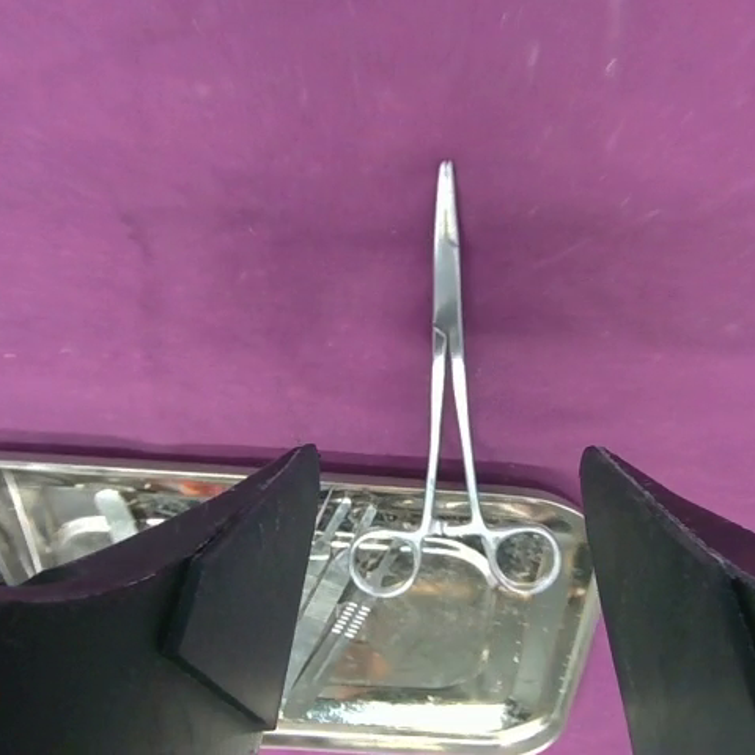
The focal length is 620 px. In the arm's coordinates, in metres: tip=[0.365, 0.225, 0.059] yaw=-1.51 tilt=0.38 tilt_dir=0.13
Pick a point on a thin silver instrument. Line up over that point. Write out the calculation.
Thin silver instrument: pixel (447, 321)
Going straight down, the gripper lands at: (454, 379)
Gap right in the picture ≈ -0.002 m
Gap up in the picture ≈ 0.019 m
Picture right, in the arm's axes = (cos(yaw), sin(yaw)) = (cos(-1.51), sin(-1.51)) = (0.061, -0.998)
Picture up, in the arm's axes = (-sin(yaw), cos(yaw)) = (0.998, 0.061)
Move = gap right × picture right + gap up × picture up = -0.002 × (0.061, -0.998) + 0.019 × (0.998, 0.061) = (0.019, 0.003) m
Target = tip + move = (0.365, 0.225) + (0.019, 0.003) = (0.384, 0.228) m
Distance to move = √(0.019² + 0.003²) = 0.019 m
Lined up to begin with (within 0.02 m)? 0.019 < 0.02, so yes
